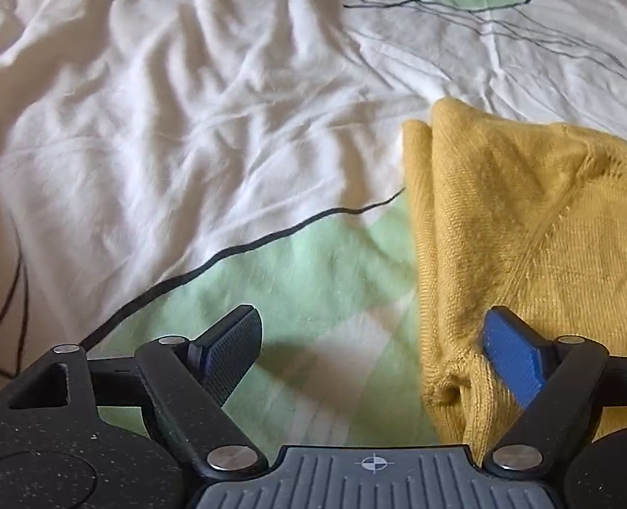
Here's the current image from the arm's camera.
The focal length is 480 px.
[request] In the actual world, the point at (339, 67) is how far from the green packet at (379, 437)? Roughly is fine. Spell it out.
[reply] No green packet in view
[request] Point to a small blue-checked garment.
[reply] Not in this picture
[request] Compute the depth of the mustard-yellow knitted garment at (585, 252) in camera coordinates. Roughly is fine. Spell it out.
[reply] Sixteen centimetres
[request] distance from camera to the point at (571, 54)? Roughly is fine. Spell it out.
[reply] Thirty-three centimetres
